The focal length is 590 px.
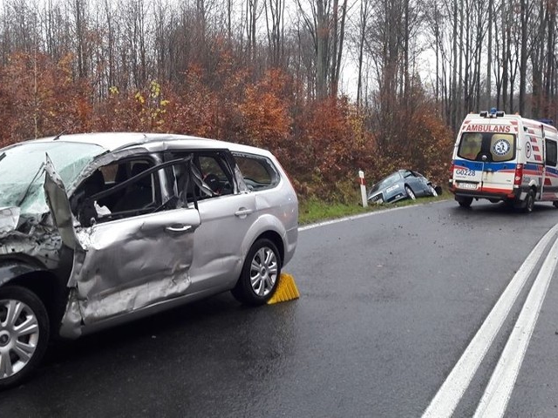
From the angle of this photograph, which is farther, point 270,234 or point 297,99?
point 297,99

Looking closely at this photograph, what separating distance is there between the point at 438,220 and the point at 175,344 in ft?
35.1

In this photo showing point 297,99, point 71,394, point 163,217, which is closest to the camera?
point 71,394

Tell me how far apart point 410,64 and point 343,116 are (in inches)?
261

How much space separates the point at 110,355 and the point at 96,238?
1013 mm

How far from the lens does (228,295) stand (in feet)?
21.6

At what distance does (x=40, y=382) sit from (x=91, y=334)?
100cm

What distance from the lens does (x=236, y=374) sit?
4345 millimetres

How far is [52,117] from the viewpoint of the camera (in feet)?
47.3

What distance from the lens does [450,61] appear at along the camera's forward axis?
42.6 metres

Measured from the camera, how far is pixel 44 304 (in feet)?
13.5

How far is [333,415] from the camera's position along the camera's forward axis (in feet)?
12.2

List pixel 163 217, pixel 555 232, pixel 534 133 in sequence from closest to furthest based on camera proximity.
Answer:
pixel 163 217
pixel 555 232
pixel 534 133

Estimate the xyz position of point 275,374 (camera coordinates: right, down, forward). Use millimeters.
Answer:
(-24, 1237, 4368)

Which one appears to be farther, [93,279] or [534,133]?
[534,133]

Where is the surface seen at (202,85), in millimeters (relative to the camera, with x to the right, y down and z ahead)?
(-2878, -4650, 21958)

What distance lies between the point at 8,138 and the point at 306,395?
11824 mm

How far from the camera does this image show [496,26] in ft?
131

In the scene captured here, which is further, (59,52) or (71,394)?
(59,52)

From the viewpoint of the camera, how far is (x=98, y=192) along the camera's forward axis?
4841 mm

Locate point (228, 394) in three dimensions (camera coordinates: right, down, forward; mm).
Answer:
(-343, 1264, 3984)

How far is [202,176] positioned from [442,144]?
23.6 meters

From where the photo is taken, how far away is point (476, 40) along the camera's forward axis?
131ft
